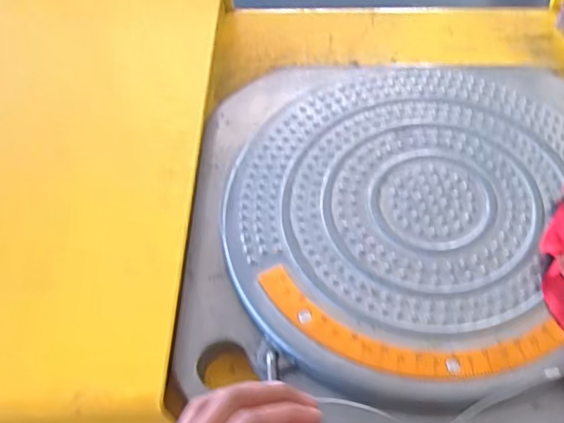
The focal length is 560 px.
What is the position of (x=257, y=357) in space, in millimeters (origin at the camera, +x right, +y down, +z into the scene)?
(-17, 104, 399)

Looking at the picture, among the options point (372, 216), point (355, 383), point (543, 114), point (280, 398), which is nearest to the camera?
point (280, 398)

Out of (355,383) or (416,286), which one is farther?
(416,286)

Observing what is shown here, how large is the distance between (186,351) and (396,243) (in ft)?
0.576

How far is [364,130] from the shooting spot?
50.6 centimetres

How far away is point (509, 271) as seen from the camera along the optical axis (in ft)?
1.321

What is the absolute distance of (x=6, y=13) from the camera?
0.662 m

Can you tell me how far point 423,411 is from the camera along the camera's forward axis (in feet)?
1.138

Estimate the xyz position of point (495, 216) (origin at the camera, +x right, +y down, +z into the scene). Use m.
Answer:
(0.173, 0.003, 0.435)

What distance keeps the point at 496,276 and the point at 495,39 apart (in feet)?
1.130

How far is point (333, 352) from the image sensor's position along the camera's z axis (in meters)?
0.381

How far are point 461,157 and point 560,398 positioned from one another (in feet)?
0.721

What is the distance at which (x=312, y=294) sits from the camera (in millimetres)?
412

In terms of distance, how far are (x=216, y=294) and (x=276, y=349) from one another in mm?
76

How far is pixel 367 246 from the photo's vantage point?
432 millimetres

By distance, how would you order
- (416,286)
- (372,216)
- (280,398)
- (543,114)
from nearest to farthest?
(280,398), (416,286), (372,216), (543,114)

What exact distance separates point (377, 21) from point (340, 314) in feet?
1.332

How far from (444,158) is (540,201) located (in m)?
0.090

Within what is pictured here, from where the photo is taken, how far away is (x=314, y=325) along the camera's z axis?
1.300ft

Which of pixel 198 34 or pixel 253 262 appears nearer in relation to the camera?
pixel 253 262

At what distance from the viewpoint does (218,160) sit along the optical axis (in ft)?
1.752

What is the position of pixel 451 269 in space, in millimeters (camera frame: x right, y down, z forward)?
(129, 43, 410)

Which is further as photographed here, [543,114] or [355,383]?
[543,114]
